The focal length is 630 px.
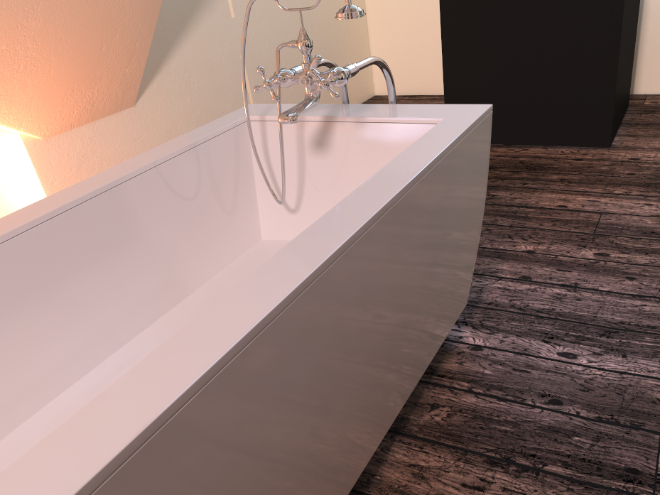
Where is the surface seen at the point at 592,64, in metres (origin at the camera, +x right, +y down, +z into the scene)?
(1.27, -0.89, 3.07)

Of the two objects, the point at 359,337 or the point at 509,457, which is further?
the point at 509,457

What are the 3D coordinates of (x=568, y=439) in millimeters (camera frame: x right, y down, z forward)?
(567, 456, 1481)

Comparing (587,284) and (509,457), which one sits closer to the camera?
(509,457)

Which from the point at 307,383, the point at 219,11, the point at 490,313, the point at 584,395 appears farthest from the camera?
the point at 219,11

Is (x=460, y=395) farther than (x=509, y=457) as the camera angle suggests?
Yes

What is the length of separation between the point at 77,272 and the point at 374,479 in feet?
2.73

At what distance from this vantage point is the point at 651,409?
5.02 ft

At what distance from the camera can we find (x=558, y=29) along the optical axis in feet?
10.1

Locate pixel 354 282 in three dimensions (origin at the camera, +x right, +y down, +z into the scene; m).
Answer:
(0.04, 0.06, 1.09)

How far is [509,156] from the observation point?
3.28m

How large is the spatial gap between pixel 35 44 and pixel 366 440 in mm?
1657

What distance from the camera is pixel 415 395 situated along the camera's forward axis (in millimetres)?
1687

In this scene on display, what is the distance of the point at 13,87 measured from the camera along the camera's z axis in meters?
2.11

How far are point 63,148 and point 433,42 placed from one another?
2896 mm

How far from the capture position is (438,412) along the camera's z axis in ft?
5.30

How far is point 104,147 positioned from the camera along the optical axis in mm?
2697

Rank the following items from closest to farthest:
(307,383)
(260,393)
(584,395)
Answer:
(260,393)
(307,383)
(584,395)

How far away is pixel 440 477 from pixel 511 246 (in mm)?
1165

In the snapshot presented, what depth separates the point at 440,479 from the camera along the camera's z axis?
1428 millimetres

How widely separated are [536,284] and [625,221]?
61cm

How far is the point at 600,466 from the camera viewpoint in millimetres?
1400

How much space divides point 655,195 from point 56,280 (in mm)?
2339
